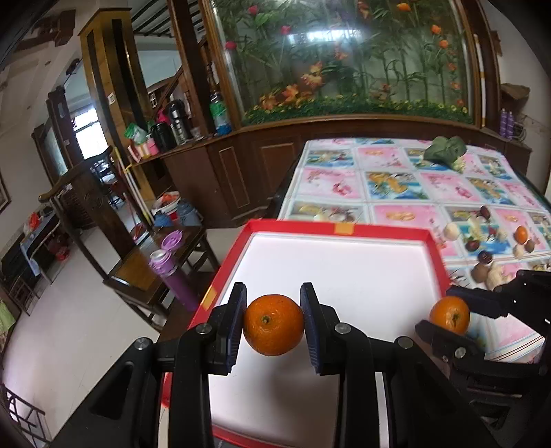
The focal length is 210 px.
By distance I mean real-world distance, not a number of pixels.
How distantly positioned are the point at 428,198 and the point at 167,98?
6.771 feet

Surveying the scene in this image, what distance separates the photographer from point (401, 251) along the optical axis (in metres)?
0.250

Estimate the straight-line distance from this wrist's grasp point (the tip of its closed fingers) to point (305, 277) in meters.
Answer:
0.124

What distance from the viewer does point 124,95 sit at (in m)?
1.253

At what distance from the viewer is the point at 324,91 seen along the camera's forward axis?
112.9 centimetres

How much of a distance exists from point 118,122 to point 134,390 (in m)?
2.138

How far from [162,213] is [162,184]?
0.533m

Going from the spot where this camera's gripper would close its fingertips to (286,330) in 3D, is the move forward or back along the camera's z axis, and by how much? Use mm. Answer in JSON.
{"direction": "back", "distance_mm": 37}

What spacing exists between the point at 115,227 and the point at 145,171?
3.692 ft

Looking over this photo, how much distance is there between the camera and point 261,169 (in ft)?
4.961

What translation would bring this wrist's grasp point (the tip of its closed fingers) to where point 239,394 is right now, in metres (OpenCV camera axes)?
(-0.030, 0.110, 0.019)

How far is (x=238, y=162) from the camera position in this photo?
4.783 ft

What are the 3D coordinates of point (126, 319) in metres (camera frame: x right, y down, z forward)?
(-1.024, 0.599, 1.127)

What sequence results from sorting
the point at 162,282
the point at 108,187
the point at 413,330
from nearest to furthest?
1. the point at 413,330
2. the point at 162,282
3. the point at 108,187

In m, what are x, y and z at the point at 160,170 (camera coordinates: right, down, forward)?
(-1.114, -0.623, 1.816)

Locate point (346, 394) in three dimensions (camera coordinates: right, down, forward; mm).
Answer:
(21, 47, 46)

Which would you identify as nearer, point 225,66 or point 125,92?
point 225,66

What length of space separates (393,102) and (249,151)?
107.4cm

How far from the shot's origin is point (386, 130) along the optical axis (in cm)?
110.2

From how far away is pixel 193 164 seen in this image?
1.406 metres

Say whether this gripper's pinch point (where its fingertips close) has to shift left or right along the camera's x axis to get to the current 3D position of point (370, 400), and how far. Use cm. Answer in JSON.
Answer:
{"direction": "right", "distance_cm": 2.8}

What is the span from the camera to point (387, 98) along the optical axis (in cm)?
103.0

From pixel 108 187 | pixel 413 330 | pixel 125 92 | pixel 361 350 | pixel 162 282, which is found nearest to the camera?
pixel 361 350

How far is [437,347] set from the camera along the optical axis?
8.8 centimetres

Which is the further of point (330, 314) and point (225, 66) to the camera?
point (225, 66)

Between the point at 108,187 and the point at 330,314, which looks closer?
the point at 330,314

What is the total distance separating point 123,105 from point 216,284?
2.041 meters
